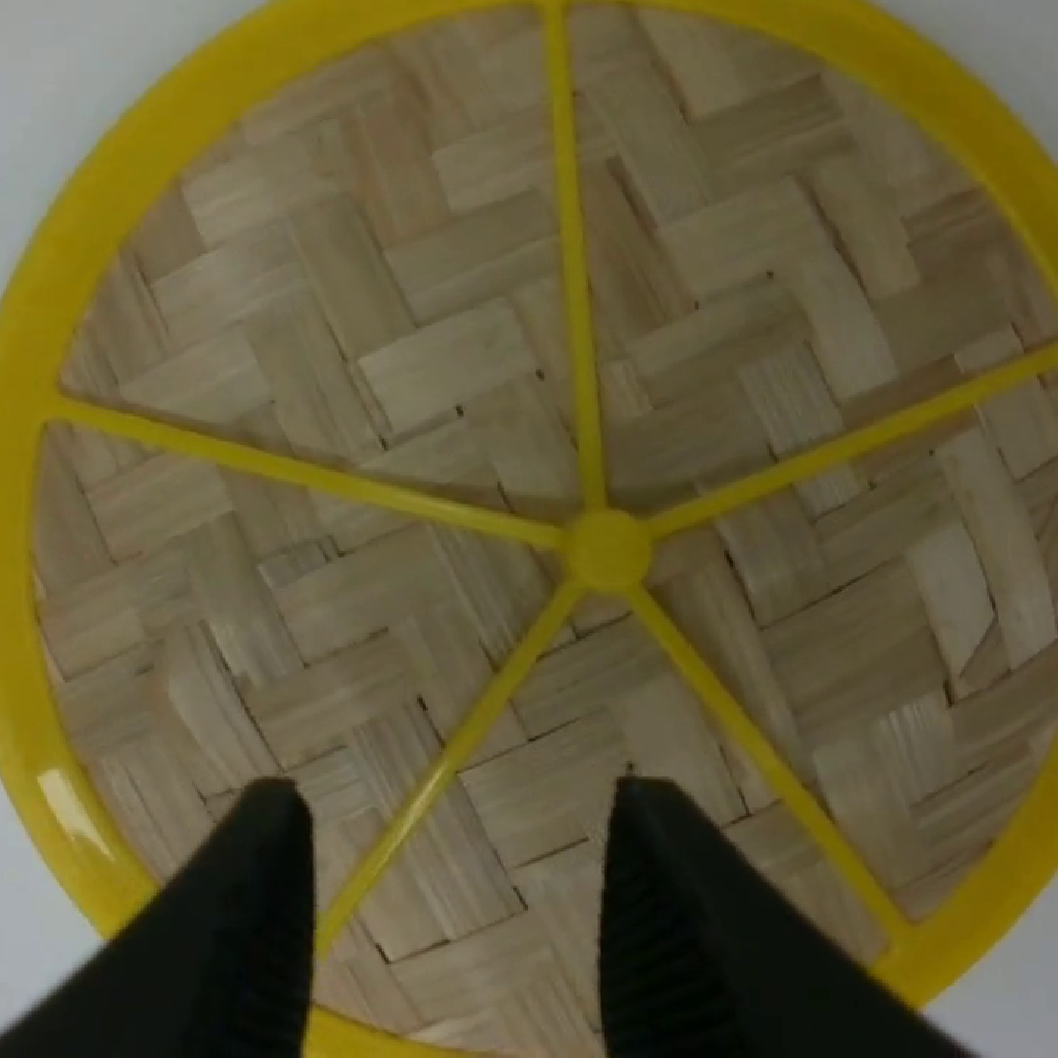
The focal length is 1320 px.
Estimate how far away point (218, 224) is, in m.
0.242
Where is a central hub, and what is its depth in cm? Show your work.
Position in the image: (610, 541)
Endpoints: (565, 551), (651, 551)
Size in pixels = 651 - 565 = 86 px
Real size ~ 1.5 cm
Depth = focal length * real size / size in pixels = 1320 * 1.5 / 86 = 23.0 cm
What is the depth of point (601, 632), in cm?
23.7
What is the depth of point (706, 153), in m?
0.242
